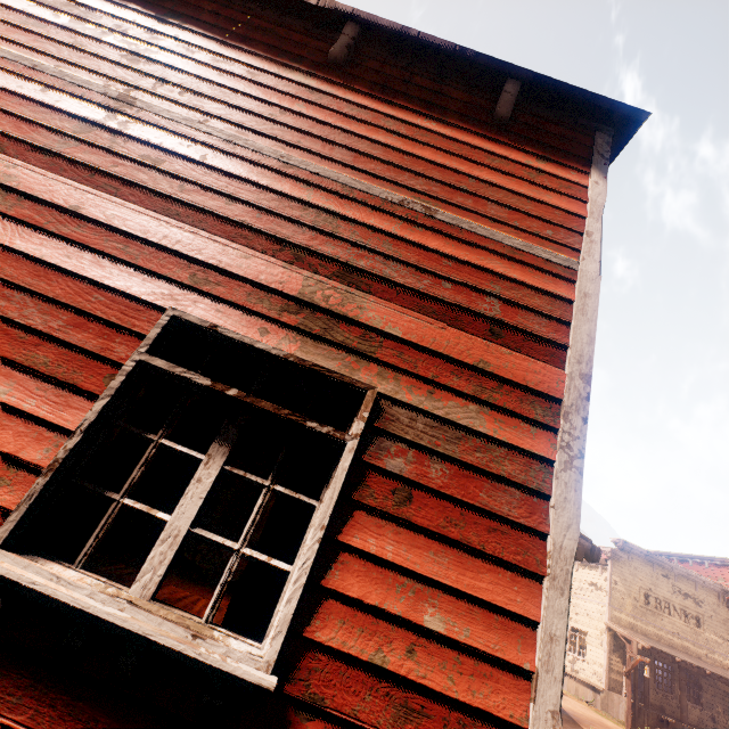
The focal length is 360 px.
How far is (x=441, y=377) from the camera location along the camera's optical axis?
237 centimetres

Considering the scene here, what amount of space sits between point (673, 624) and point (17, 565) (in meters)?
32.3

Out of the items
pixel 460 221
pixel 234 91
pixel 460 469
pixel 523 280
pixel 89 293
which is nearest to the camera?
pixel 460 469

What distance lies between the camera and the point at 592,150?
3662 millimetres

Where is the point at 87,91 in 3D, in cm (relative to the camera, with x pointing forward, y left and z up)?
(309, 235, 231)

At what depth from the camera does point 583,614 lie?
73.4ft

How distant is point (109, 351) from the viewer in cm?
216

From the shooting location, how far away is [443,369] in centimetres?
240

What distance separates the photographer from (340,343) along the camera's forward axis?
7.79ft

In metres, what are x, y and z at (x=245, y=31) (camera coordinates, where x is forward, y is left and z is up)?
(3.79, 1.24, 3.47)

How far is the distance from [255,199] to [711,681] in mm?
34519

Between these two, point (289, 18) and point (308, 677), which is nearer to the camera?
point (308, 677)

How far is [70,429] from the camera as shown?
76.6 inches

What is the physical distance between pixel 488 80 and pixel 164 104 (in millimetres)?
3202

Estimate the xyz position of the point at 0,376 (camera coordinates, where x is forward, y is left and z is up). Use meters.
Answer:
(2.02, 2.02, -0.07)

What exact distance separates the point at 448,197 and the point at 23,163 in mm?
3255

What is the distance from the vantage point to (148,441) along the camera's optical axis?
203cm

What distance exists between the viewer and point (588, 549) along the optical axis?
4934 millimetres

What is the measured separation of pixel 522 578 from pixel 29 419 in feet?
9.09

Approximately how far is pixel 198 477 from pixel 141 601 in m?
0.58

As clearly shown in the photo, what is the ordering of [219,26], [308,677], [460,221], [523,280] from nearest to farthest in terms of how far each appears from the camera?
[308,677]
[523,280]
[460,221]
[219,26]

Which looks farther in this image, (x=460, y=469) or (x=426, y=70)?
(x=426, y=70)

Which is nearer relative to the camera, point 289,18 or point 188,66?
point 188,66
